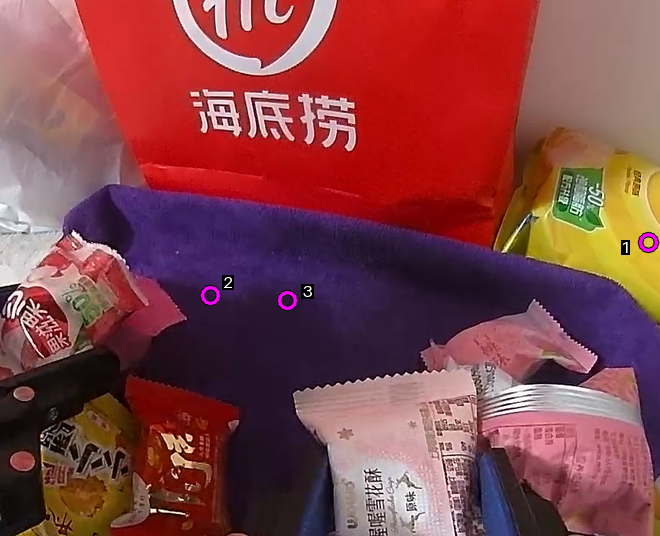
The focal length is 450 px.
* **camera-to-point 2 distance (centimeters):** 25.1
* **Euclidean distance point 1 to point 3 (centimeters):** 19.4
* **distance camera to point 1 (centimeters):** 19.3
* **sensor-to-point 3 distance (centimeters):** 24.0
